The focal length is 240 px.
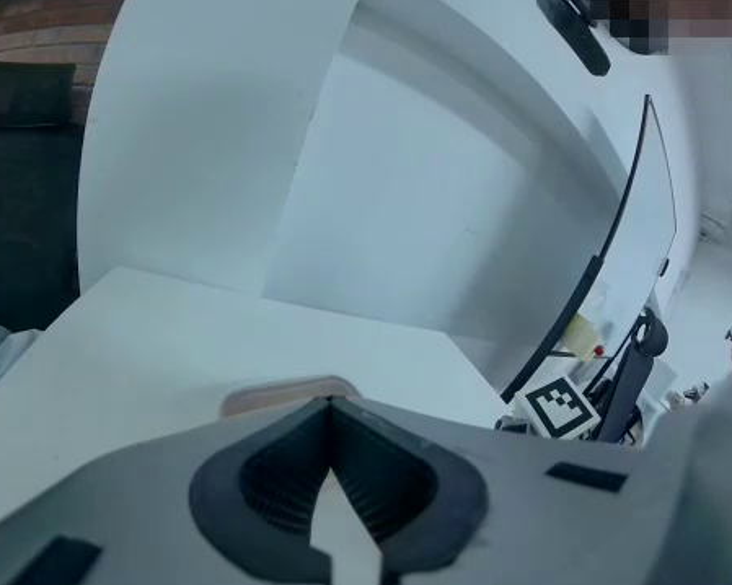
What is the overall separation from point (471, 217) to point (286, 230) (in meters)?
0.574

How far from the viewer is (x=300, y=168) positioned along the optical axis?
53.3 cm

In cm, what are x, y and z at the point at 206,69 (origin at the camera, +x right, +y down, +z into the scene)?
(-23.6, -35.5, 24.7)

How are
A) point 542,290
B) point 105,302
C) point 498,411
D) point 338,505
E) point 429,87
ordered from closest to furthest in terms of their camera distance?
point 338,505 < point 105,302 < point 498,411 < point 429,87 < point 542,290

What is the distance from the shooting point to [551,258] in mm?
995

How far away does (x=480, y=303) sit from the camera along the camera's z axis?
0.962m

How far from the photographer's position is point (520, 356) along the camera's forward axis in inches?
51.06

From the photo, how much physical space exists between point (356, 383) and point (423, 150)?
23.43 inches

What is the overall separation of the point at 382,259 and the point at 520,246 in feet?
1.911

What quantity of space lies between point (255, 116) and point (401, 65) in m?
0.429

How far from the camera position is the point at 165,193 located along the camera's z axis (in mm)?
315

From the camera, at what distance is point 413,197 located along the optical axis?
664mm

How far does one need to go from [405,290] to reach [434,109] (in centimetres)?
53.9

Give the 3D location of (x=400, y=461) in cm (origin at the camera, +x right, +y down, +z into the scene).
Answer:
(1.1, 5.0, 6.6)

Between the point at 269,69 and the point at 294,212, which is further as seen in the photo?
the point at 294,212

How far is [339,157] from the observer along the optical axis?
0.550 m

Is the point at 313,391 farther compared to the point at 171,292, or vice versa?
the point at 171,292

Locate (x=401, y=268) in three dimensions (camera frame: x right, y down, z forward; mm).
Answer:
(111, -75, 763)

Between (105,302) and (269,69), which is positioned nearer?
(105,302)

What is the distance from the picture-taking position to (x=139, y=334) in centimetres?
24.3

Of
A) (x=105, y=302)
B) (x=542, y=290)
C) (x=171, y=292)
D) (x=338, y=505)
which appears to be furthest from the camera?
(x=542, y=290)

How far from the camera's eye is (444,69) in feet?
1.683

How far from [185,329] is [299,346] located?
0.181m
